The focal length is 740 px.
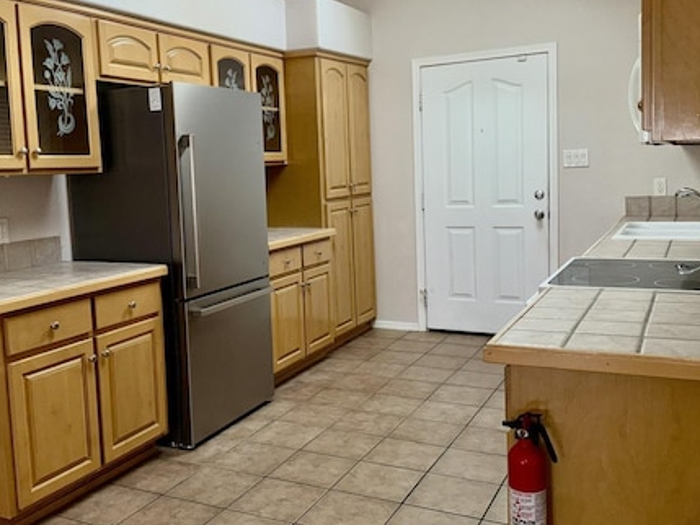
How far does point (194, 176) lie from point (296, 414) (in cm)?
132

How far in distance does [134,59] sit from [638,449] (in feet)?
8.78

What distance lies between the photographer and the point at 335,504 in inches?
108

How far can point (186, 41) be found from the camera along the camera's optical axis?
144 inches

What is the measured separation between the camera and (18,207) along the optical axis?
3.10 m

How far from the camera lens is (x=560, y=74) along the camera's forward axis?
15.6 ft

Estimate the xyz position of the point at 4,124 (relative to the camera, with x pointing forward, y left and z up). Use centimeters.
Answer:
(266, 129, 51)

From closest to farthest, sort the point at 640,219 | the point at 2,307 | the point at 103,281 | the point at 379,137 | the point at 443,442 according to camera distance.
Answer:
the point at 2,307 → the point at 103,281 → the point at 443,442 → the point at 640,219 → the point at 379,137

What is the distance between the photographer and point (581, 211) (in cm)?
482

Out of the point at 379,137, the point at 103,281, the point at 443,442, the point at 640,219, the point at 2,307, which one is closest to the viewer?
the point at 2,307

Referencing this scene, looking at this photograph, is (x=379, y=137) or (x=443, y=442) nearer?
(x=443, y=442)

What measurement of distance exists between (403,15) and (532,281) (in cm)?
202

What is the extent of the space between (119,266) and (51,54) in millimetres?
911

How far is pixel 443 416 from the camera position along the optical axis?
11.9 feet

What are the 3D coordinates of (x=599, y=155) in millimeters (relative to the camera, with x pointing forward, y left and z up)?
(4731, -1561, 673)

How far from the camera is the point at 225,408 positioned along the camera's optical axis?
3.49m

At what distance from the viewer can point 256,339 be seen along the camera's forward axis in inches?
146

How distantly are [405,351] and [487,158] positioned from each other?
1.40m

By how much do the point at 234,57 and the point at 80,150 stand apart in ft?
4.43

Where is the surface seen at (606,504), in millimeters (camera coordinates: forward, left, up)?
(1599, -534, -507)

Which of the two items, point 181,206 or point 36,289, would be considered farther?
point 181,206

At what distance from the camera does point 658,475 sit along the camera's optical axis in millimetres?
1555

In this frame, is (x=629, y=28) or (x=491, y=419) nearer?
(x=491, y=419)
